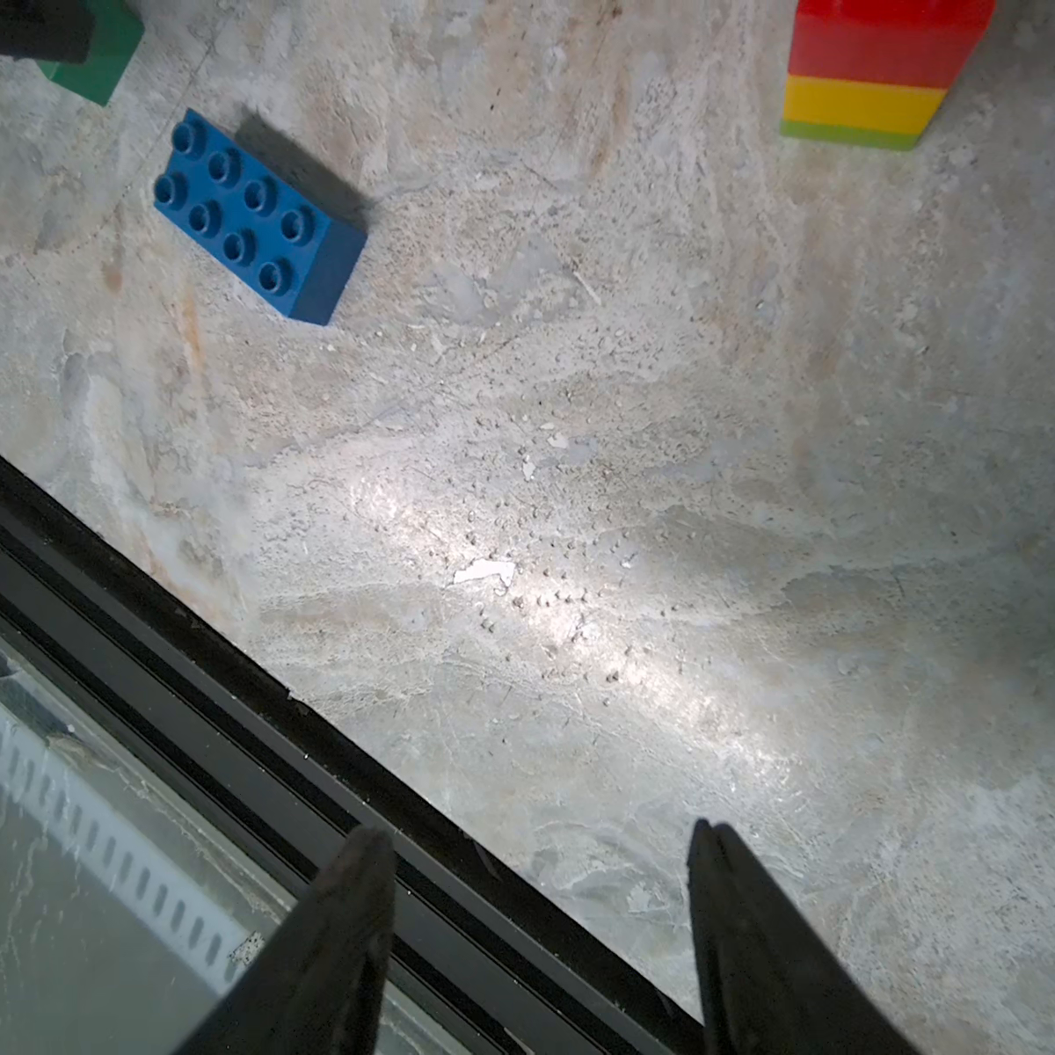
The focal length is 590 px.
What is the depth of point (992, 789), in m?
0.160
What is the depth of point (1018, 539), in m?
0.148
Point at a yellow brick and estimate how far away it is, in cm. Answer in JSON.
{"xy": [885, 107], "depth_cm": 12.8}
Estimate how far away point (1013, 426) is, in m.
0.144
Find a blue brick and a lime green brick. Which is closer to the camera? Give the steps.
Blue brick: pixel (276, 239), depth ~ 17.9 cm
Lime green brick: pixel (833, 134), depth ~ 14.4 cm
Comparison: 14.4 < 17.9
Closer: lime green brick
